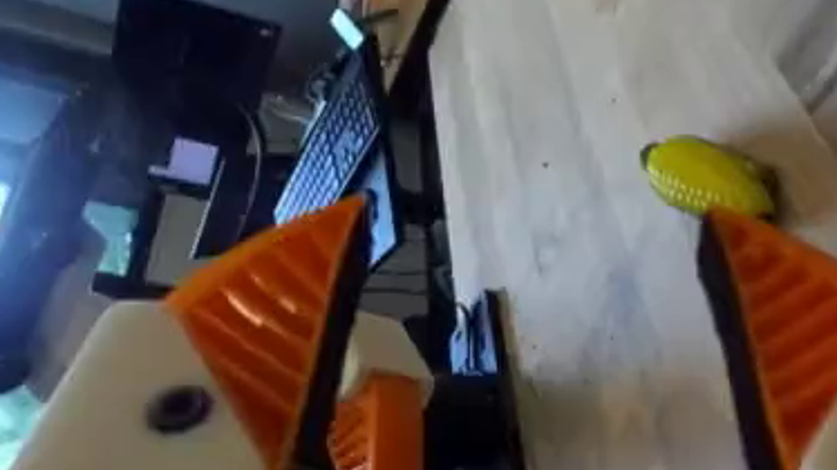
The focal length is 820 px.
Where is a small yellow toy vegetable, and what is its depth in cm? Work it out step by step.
Location: (708, 177)
Edges: (646, 172), (774, 180)
Size in pixels = √((774 - 646)² + (180 - 172)²) = 128 px
Physical size ≈ 6.4 cm
Distance from the camera = focal length × physical size / size in pixels = 820 × 6.4 / 128 = 41.0 cm
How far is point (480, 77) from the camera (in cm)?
83.5
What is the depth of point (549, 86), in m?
0.67
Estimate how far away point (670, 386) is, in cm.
42.0
